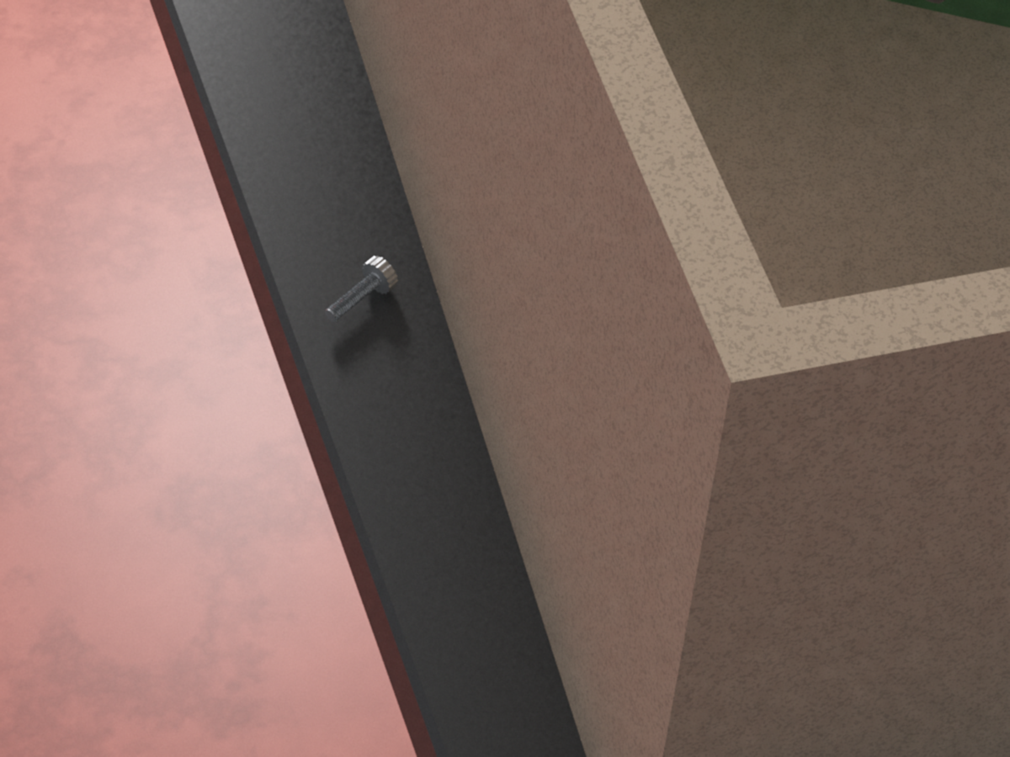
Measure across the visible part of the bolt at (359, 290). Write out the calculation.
Actual size ~ 2.1 cm
Endpoints: (328, 317), (390, 265)
Apparent size = sqrt((390 - 328)**2 + (317 - 265)**2) = 81 px
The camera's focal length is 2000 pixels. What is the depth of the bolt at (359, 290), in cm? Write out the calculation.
Depth = focal length * actual size / apparent size = 2000 * 2.1 / 81 = 51.9 cm
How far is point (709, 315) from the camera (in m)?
0.290
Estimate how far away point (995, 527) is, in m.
0.332
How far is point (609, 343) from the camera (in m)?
0.348
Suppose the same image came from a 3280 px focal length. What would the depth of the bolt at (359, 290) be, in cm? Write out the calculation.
Depth = focal length * actual size / apparent size = 3280 * 2.1 / 81 = 85.0 cm
